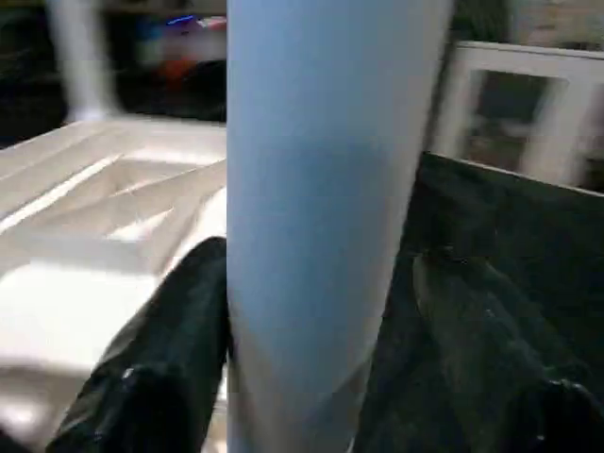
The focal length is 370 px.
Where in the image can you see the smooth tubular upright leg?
(322, 207)

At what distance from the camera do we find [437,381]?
0.212 metres
